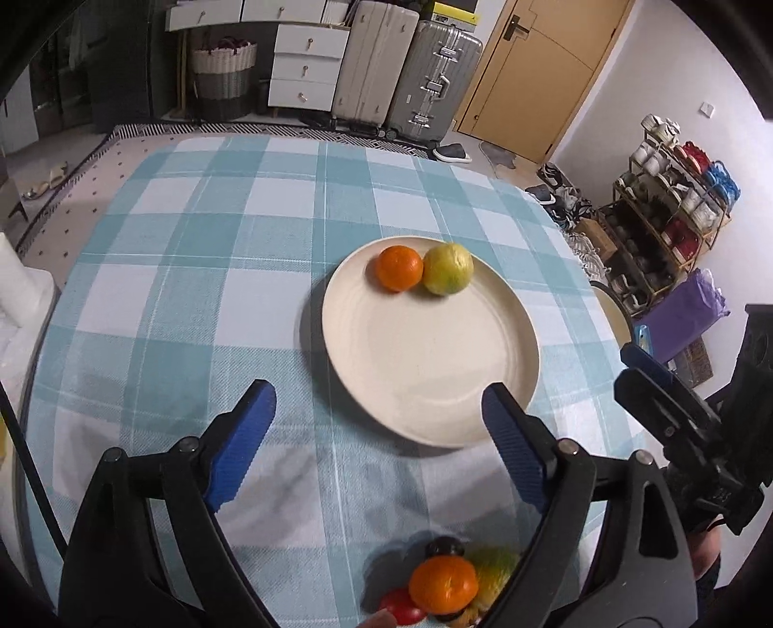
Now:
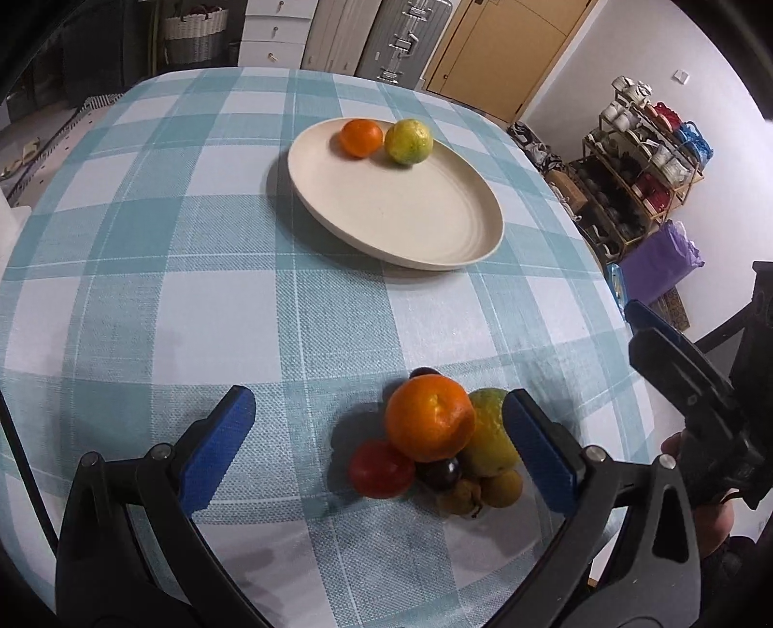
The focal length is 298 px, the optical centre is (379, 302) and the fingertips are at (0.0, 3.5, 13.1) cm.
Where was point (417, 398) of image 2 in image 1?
[434, 581]
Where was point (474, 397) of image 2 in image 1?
[482, 564]
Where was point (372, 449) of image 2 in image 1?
[397, 595]
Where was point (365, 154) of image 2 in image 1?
[402, 289]
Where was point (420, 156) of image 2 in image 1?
[458, 288]
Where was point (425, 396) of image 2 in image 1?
[440, 580]
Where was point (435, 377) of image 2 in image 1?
[450, 561]
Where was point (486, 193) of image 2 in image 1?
[525, 324]
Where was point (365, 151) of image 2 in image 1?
[403, 287]
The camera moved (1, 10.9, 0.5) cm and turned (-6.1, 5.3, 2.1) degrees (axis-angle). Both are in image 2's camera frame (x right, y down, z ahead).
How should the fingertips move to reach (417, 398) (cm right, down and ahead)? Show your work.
Match in image 1: (434, 581)
Lens distortion: too large to triangulate
Depth by eye: about 13.3 cm
Right of the camera: about 1.8 cm
Down from the camera: about 4.4 cm
From the fingertips = (right, down, depth) - fingertips = (1.8, 4.4, 13.3) - (0.0, 3.5, 13.1) = (1.8, 0.9, 0.2) cm
Between the fingers? yes
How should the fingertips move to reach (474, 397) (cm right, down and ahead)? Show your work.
Match in image 1: (482, 564)
Lens distortion: too large to triangulate
Depth by eye: about 15.6 cm
Right of the camera: about 5.4 cm
Down from the camera: about 5.3 cm
From the fingertips = (right, down, depth) - fingertips = (5.4, 5.3, 15.6) - (0.0, 3.5, 13.1) = (5.4, 1.8, 2.5) cm
Between the fingers? no
